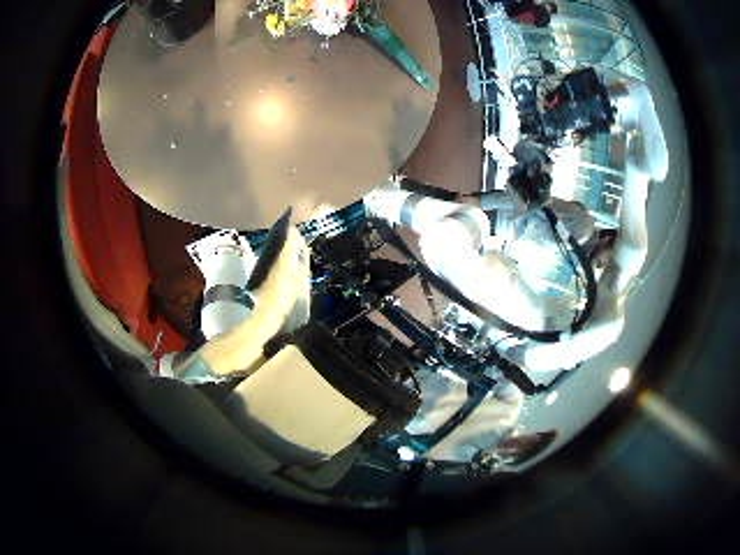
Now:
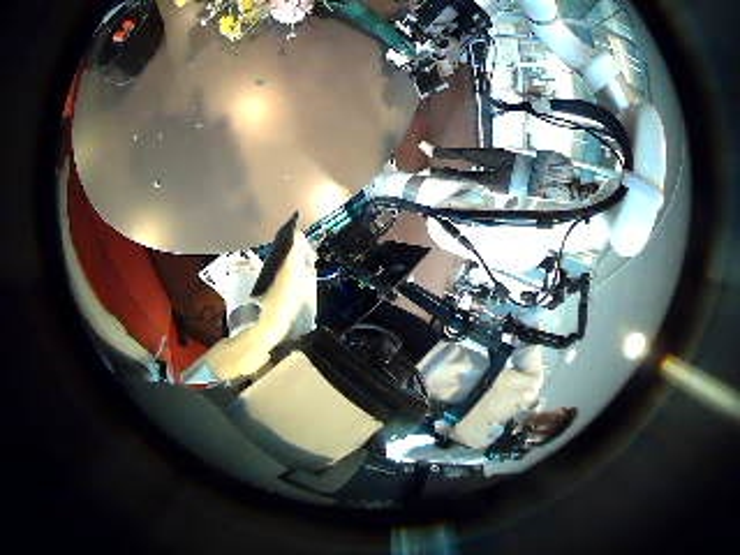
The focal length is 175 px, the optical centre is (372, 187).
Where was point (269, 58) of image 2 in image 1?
[301, 61]
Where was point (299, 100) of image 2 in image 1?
[319, 104]
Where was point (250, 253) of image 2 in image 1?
[242, 238]
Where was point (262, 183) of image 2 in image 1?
[270, 171]
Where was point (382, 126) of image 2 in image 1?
[390, 143]
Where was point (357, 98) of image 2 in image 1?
[371, 113]
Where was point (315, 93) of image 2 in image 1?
[335, 101]
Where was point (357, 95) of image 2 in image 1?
[371, 111]
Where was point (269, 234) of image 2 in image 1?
[264, 221]
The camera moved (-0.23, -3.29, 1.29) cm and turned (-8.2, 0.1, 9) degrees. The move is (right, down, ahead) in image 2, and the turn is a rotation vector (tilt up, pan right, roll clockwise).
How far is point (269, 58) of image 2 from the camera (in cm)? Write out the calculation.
Same point in image 1: (301, 61)
Lens distortion: too large to triangulate
Estimated depth ≈ 20.9 cm
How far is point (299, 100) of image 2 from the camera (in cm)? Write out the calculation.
Same point in image 1: (319, 104)
Lens distortion: too large to triangulate
Estimated depth ≈ 26.2 cm
